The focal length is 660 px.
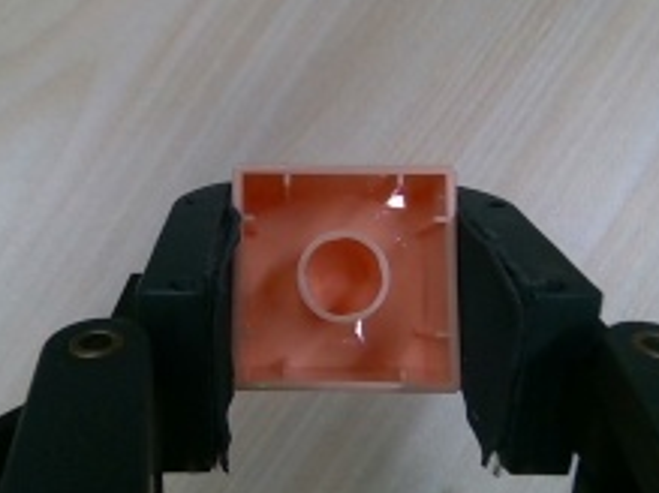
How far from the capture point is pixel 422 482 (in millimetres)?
153

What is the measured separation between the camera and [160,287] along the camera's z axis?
77 mm

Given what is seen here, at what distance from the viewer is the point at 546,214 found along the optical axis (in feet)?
0.540

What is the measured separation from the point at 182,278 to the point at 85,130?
0.102 m

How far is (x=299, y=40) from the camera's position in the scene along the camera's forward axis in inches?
6.70

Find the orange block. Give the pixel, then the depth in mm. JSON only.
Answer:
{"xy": [344, 281], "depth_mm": 98}

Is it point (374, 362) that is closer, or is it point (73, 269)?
point (374, 362)

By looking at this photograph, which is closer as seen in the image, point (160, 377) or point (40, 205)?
point (160, 377)

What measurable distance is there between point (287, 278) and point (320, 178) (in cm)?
1.6

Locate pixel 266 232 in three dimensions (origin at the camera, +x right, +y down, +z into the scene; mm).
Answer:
(-10, -2, 100)

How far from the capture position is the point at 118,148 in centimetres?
16.3

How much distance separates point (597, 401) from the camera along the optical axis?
0.246 ft

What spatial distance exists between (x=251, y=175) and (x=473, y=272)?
3.5 cm

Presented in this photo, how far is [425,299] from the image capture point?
0.099 m

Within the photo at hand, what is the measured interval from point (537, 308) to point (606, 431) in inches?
0.57

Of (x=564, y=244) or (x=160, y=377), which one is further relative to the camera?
(x=564, y=244)

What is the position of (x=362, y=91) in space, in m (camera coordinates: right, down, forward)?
(0.008, -0.040, 0.168)

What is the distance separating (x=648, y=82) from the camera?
17.2cm
